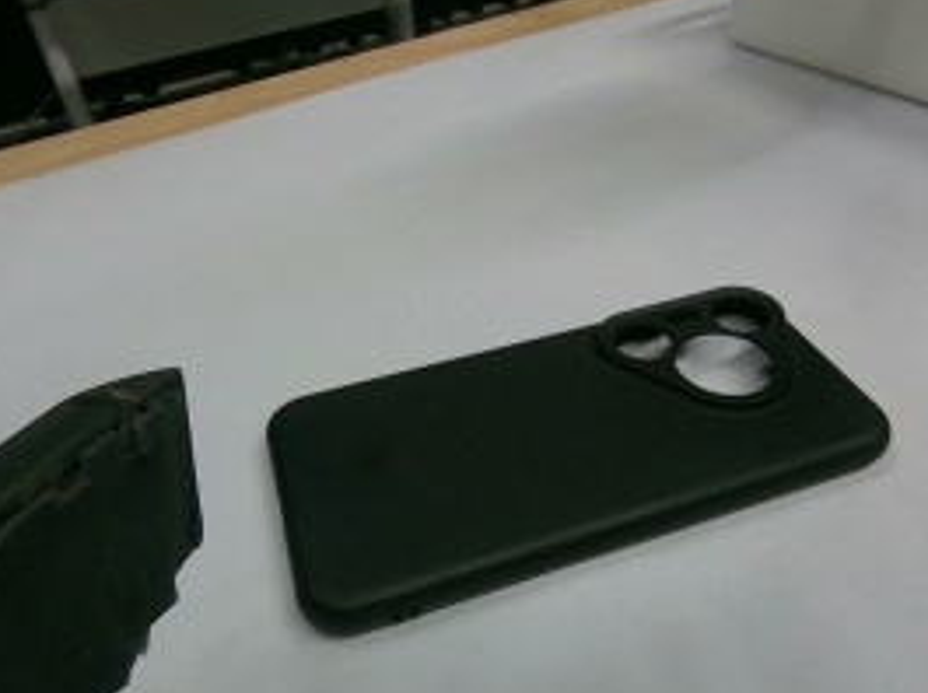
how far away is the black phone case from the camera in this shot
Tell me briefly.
About 195 mm from the camera.

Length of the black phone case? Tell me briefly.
160 mm or so.

